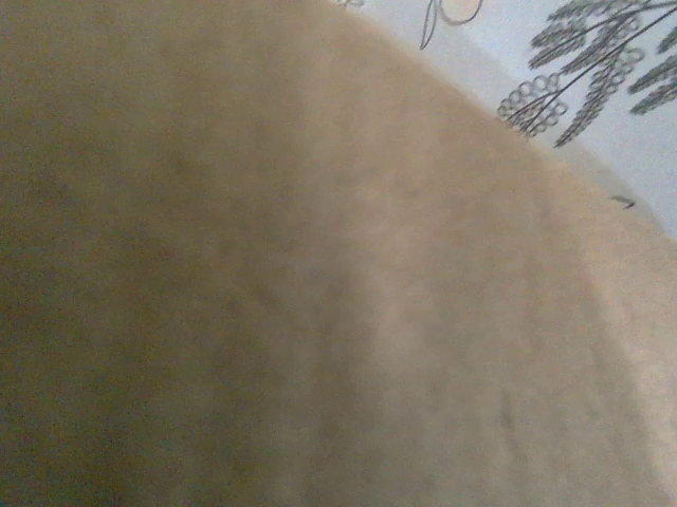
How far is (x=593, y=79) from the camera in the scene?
0.226ft

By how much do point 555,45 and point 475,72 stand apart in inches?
0.59

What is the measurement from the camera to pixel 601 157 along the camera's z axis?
0.071 metres

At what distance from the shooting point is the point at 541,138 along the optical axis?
7.7cm

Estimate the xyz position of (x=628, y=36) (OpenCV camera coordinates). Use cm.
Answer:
(4.5, -3.4, 6.4)

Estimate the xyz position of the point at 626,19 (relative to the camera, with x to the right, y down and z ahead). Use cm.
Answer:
(4.5, -3.7, 6.4)

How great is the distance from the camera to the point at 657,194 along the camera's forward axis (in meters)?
0.067

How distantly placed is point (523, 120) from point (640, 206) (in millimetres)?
25

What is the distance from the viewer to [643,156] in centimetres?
6.7

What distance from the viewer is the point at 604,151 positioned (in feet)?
0.232

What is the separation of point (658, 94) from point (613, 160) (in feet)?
0.037

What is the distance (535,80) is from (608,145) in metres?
0.017

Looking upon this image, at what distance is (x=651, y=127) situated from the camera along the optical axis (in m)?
0.066

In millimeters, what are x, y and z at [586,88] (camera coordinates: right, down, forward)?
(42, -28, 70)

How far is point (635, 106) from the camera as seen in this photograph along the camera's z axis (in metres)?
0.066

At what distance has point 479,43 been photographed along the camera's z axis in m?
0.080
